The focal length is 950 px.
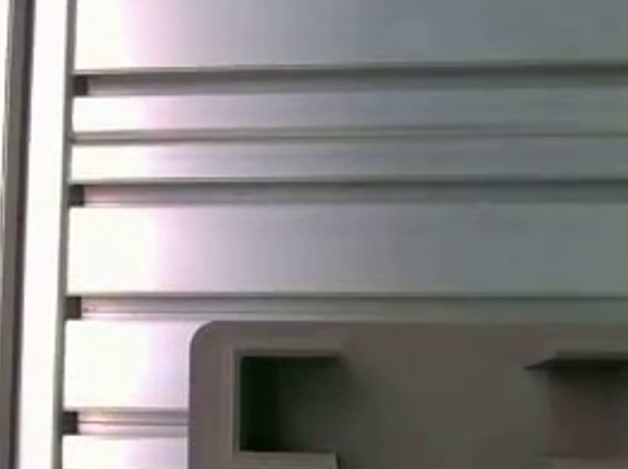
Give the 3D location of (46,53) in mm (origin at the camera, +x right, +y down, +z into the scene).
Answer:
(-95, -64, 336)

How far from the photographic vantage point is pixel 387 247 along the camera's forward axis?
32.4 cm

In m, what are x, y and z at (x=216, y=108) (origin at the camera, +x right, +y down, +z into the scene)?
(-0.034, -0.043, 0.332)

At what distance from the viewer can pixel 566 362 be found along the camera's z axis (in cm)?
31.3

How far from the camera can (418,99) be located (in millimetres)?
335

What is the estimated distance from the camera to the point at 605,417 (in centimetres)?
31.8

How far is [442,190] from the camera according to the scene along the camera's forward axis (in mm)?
330

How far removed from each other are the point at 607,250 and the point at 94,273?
172 mm

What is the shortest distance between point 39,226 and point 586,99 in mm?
190

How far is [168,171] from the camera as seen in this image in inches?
12.92

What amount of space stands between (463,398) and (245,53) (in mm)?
139

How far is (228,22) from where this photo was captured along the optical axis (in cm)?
33.9

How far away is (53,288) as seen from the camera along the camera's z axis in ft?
1.031

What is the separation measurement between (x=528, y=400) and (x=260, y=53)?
14.8cm

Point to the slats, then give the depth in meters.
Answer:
(506,104), 0.336 meters
